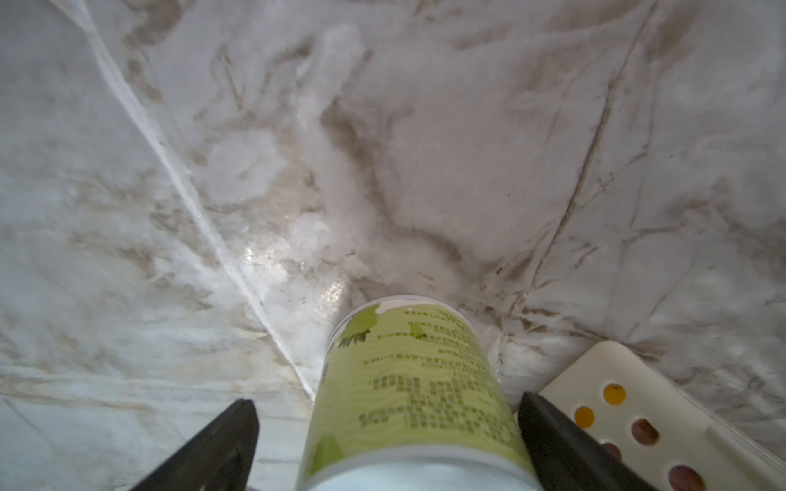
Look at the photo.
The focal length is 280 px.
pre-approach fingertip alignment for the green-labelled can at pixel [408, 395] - Right by 0 cm, then up by 3 cm.
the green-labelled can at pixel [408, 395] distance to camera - 7 cm.
